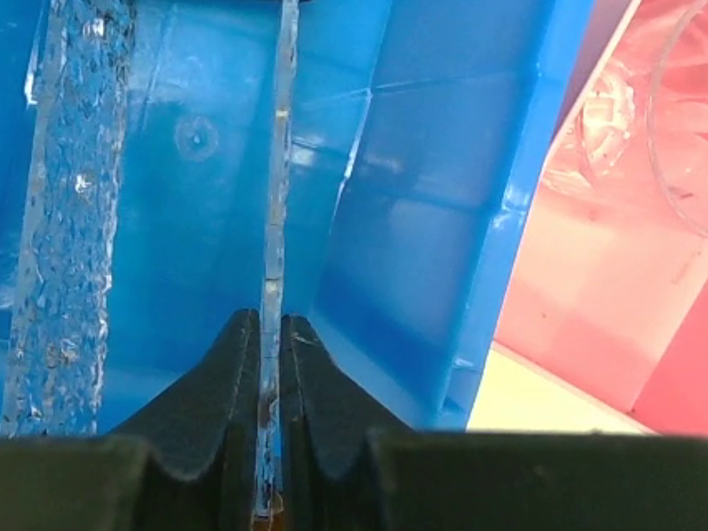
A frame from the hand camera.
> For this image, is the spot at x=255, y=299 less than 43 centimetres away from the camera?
yes
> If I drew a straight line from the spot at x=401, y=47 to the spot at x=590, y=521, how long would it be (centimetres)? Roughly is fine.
Just about 22 centimetres.
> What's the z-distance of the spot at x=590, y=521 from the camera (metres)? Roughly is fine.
Close to 0.03 metres.
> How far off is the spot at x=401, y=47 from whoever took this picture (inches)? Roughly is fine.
It's about 9 inches away.
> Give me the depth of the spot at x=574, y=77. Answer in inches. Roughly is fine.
Estimated at 9 inches.
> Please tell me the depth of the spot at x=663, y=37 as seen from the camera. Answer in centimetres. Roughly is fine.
I'd say 25 centimetres.
